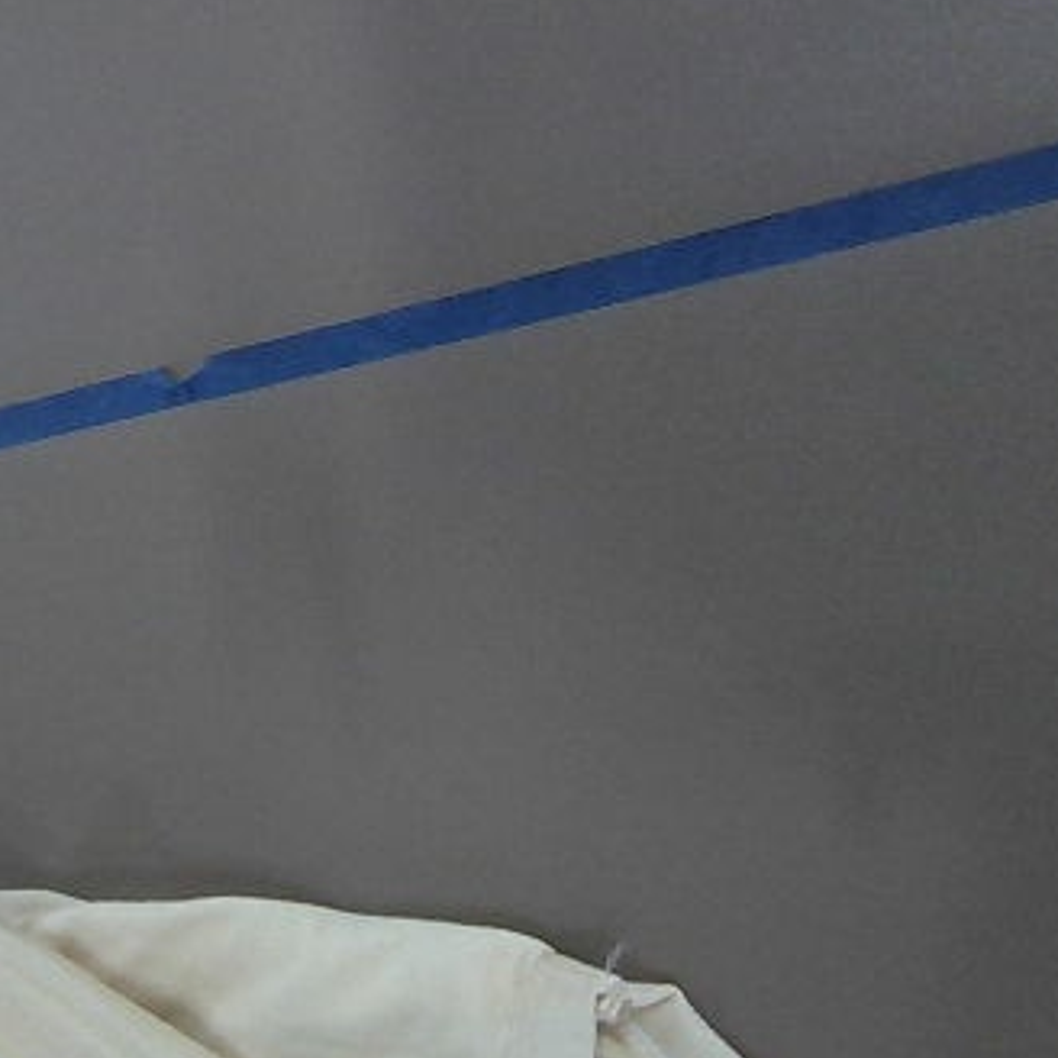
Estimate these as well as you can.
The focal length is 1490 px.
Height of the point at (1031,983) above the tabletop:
0 cm
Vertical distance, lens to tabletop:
29 cm
